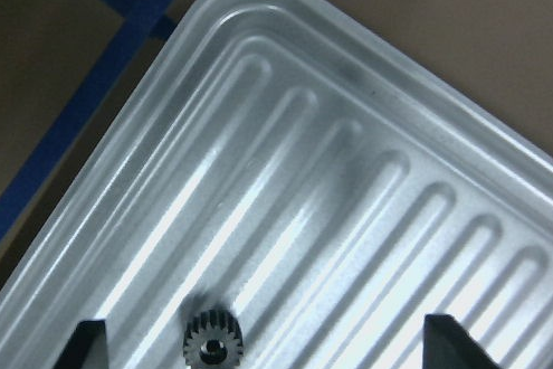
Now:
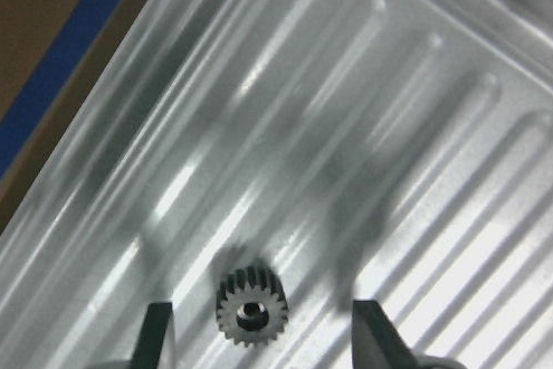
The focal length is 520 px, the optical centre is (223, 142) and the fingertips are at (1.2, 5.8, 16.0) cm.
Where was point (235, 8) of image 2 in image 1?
[199, 100]
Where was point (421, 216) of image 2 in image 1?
[351, 266]
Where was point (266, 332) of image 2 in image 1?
[225, 366]
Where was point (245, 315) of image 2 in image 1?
[207, 351]
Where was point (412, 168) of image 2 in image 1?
[342, 227]
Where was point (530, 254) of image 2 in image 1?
[440, 298]
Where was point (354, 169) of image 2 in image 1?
[296, 228]
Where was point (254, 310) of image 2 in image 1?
[215, 346]
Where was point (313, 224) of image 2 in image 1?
[264, 273]
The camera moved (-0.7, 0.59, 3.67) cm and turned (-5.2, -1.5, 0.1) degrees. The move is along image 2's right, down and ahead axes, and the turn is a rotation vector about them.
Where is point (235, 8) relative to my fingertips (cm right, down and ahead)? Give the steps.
Match in image 1: (199, 100)
Lens distortion: small
Without the rotation = (199, 100) rotated by (5.2, 1.5, -0.1) degrees = (212, 52)
Disparity in y = 52 - 8 = 44 px
Pixels from centre = 52 - 142 = -90 px
Depth = (focal length * move down - pixels from centre * move ahead) / disparity = (520 * 0.59 - (-90) * 3.67) / 44 = (306.8 - (-330.3)) / 44 = 637.1 / 44 = 14.5 cm
Right of the camera = (x - centre x) * depth / focal length = (235 - 223) * 14.5 / 520 = 0.3 cm
Down from the camera = (y - centre y) * depth / focal length = (8 - 142) * 14.5 / 520 = -3.7 cm
Offset = (right, down, depth) - fingertips = (0.3, -3.7, 14.5) - (1.2, 5.8, 16.0) = (-0.9, -9.5, -1.5) cm
Is that point where the fingertips would close? no
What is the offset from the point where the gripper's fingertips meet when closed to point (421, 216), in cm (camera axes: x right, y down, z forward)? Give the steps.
Match in image 1: (351, 266)
Lens distortion: small
Without the rotation = (351, 266) rotated by (5.2, 1.5, -0.1) degrees = (363, 217)
Disparity in x = 363 - 421 = -58 px
Pixels from centre = 363 - 223 = 140 px
Depth = (focal length * move right - pixels from centre * move ahead) / disparity = (520 * (-0.7) - 140 * 3.67) / (-58) = (-364 - 513.8) / (-58) = -877.8 / (-58) = 15.1 cm
Right of the camera = (x - centre x) * depth / focal length = (421 - 223) * 15.1 / 520 = 5.7 cm
Down from the camera = (y - centre y) * depth / focal length = (216 - 142) * 15.1 / 520 = 2.1 cm
Offset = (right, down, depth) - fingertips = (5.7, 2.1, 15.1) - (1.2, 5.8, 16.0) = (4.5, -3.7, -0.9) cm
Is that point where the fingertips would close? no
